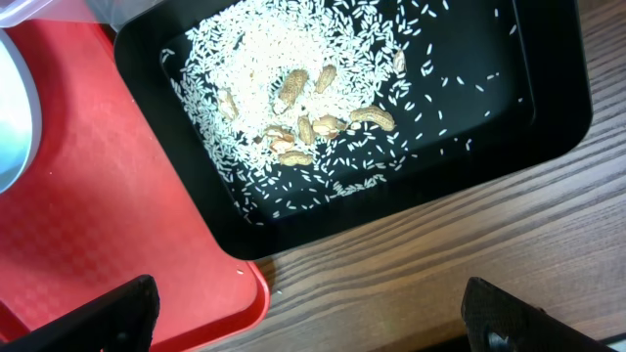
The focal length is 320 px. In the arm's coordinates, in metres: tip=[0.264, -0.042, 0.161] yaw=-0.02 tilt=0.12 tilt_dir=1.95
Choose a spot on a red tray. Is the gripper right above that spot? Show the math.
Red tray: at (103, 225)
Spot straight below the gripper: (320, 153)
Offset right in the image ~ -0.202 m
Offset up in the image ~ -0.076 m
Image right, in the arm's axes = (cos(yaw), sin(yaw)) = (cos(-0.02), sin(-0.02)) = (1.000, -0.020)
Image up, in the arm's axes = (-sin(yaw), cos(yaw)) = (0.020, 1.000)
Move = offset right * image right + offset up * image up = -0.202 * (1.000, -0.020) + (-0.076) * (0.020, 1.000) = (-0.204, -0.072) m
New position = tip + move = (0.264, -0.042) + (-0.204, -0.072) = (0.060, -0.114) m
Length of the move = sqrt((-0.204)**2 + (-0.072)**2) = 0.216 m
Lined up (within 0.02 m)? 0.216 >= 0.02, so no
